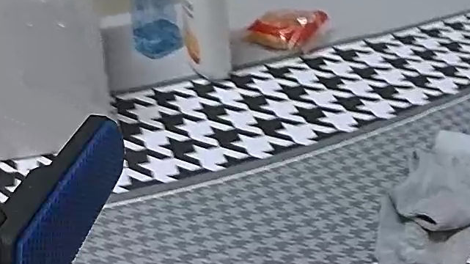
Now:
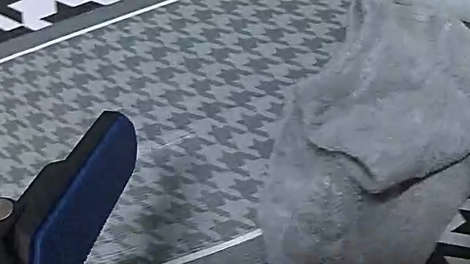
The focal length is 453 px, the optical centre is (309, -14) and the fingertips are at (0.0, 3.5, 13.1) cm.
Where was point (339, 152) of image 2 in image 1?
[416, 216]
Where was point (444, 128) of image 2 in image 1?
[467, 207]
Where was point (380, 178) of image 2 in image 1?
[437, 226]
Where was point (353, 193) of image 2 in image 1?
[425, 236]
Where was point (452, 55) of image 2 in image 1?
[467, 175]
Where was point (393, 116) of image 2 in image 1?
[441, 200]
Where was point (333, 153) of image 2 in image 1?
[412, 218]
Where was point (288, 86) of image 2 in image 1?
[380, 197]
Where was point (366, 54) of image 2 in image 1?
[424, 174]
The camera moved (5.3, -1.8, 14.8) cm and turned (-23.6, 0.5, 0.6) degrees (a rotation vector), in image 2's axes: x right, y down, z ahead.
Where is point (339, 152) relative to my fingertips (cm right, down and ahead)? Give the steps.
Same point in image 1: (416, 216)
Lens distortion: too large to triangulate
Depth by eye ≈ 12.2 cm
Right of the camera ≈ 0.9 cm
Down from the camera ≈ 4.7 cm
Offset = (right, down, depth) − fingertips = (0.9, 4.7, 12.2) − (0.0, 3.5, 13.1) = (0.9, 1.2, -0.9) cm
Between the fingers? yes
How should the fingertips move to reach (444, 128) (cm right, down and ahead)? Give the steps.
Same point in image 1: (467, 207)
Lens distortion: too large to triangulate
Depth by eye ≈ 12.7 cm
Right of the camera ≈ 4.1 cm
Down from the camera ≈ 4.3 cm
Offset = (right, down, depth) − fingertips = (4.1, 4.3, 12.7) − (0.0, 3.5, 13.1) = (4.1, 0.8, -0.4) cm
Between the fingers? maybe
